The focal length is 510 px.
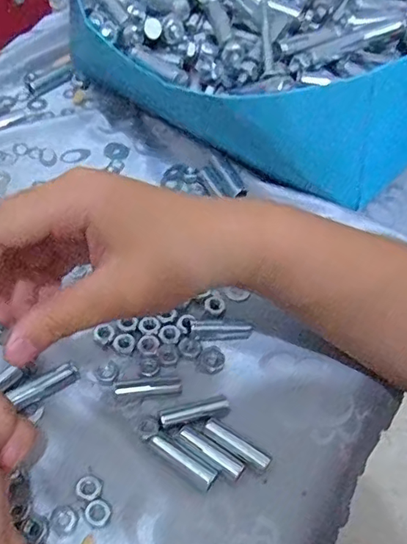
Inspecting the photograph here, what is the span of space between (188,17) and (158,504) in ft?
1.026

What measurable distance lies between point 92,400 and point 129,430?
28 millimetres

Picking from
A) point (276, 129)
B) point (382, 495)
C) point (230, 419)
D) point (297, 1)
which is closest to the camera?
point (230, 419)

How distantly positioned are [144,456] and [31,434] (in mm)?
71

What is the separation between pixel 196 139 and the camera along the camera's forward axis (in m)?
0.414

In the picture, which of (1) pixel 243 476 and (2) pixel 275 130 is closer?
(1) pixel 243 476

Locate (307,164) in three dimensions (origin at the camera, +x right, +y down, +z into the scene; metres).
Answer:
(0.067, -0.066, 0.358)

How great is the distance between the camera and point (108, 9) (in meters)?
0.376

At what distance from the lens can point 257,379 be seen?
0.295 metres

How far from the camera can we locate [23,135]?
41.5 centimetres

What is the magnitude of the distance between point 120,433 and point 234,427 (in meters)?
0.063

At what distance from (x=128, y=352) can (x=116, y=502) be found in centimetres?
8.7

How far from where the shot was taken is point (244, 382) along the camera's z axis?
29.3cm

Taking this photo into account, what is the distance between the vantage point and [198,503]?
24.7 centimetres

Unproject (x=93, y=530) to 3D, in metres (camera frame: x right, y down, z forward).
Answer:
(-0.055, 0.129, 0.234)

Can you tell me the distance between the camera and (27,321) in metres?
0.211

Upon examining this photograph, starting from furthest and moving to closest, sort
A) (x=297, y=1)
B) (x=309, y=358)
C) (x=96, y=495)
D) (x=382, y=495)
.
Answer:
1. (x=382, y=495)
2. (x=297, y=1)
3. (x=309, y=358)
4. (x=96, y=495)

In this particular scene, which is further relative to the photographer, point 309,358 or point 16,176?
point 16,176

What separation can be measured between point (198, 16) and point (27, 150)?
0.153 m

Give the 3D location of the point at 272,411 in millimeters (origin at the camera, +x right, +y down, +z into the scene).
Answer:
(39, 80, 283)

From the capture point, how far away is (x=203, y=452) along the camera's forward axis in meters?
0.257

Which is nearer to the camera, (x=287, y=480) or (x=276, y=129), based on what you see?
(x=287, y=480)

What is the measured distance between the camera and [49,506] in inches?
9.42
